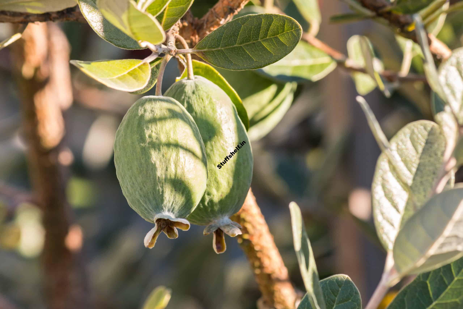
In the comparison between the point at <288, 73> and the green leaf at <405, 176>, the closer to the camera is the green leaf at <405, 176>.
In the comparison between the point at <455, 75> and the point at <114, 65>, the closer to the camera is the point at <114, 65>.
The distance separating the green oval fruit at <218, 155> and the green leaf at <405, 176> is roughly 8.4 cm.
From where the picture was taken, the green oval fruit at <218, 155> is about 26.3 cm away.
The point at <71, 10> is at a depth of 29.5 cm.
